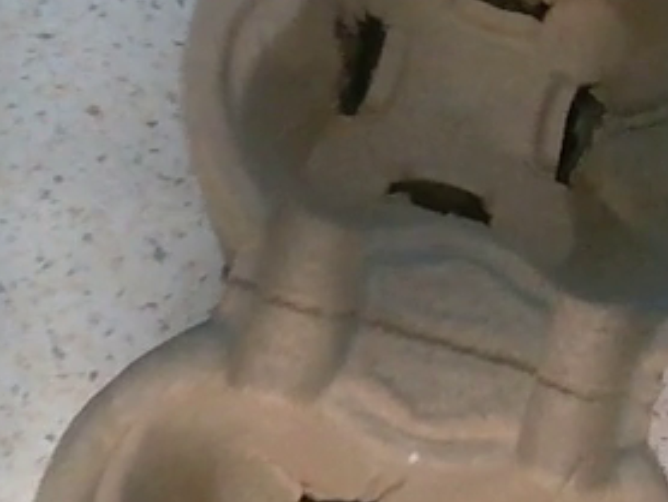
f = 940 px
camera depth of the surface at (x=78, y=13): 25.1 centimeters
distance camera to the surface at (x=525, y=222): 19.3 centimeters
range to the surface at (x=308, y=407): 15.3 centimeters
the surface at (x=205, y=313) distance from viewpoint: 24.6 centimeters
